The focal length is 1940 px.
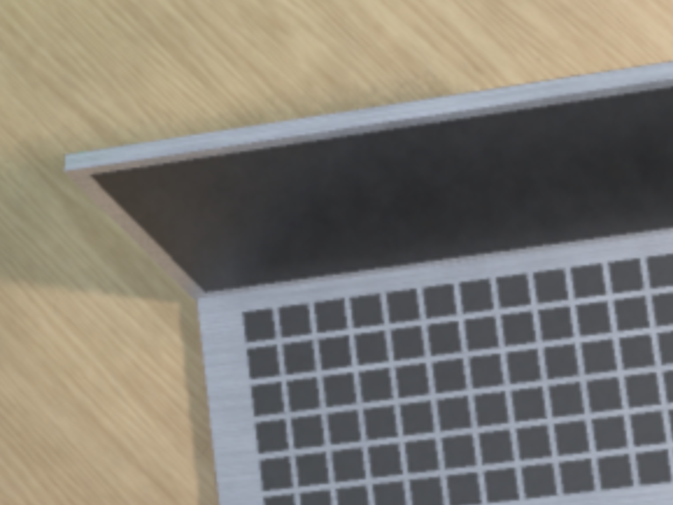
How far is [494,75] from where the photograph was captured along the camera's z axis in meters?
1.003

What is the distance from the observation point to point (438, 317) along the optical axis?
98.8 centimetres

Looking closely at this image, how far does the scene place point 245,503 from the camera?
1.002 metres

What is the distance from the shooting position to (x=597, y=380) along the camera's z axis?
96.9 cm

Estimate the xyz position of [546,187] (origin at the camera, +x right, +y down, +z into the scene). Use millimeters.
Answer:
(97, -30, 894)

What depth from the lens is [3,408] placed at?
1046 millimetres

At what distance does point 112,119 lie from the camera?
104.4 centimetres

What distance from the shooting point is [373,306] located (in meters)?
0.994

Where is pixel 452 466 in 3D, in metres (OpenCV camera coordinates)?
(0.058, 0.107, 0.981)

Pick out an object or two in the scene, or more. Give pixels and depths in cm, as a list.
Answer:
- laptop [511,378]: 97.8 cm

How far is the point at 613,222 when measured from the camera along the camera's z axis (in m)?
0.945
